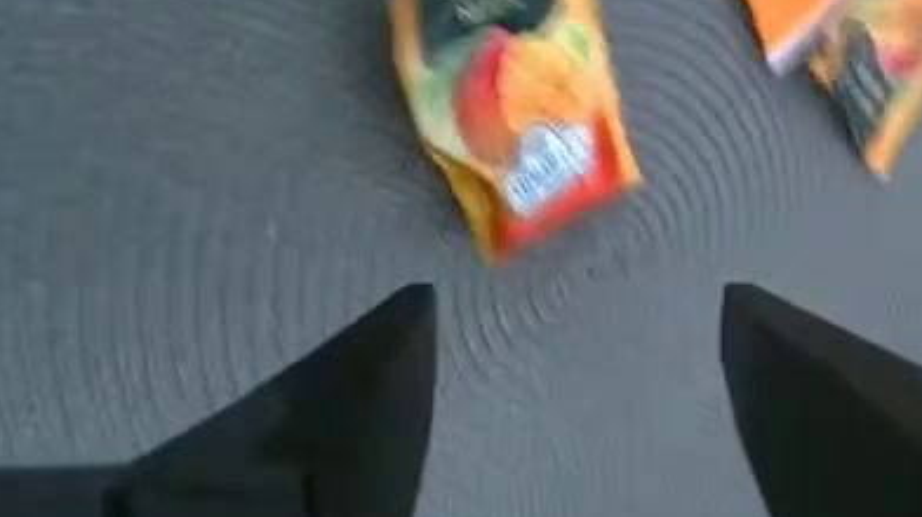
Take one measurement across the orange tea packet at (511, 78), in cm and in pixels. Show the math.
Actual size: about 4.8 cm
Endpoints: (406, 99), (609, 59)
Apparent size = sqrt((609 - 406)^2 + (99 - 59)^2) = 207 px
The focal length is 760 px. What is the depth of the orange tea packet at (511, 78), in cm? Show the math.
Distance from the camera = focal length * actual size / apparent size = 760 * 4.8 / 207 = 17.6 cm
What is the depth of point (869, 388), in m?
0.07
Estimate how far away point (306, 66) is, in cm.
16.5
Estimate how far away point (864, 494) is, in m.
0.07
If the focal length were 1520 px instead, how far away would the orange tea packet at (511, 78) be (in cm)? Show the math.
Distance from the camera = focal length * actual size / apparent size = 1520 * 4.8 / 207 = 35.2 cm
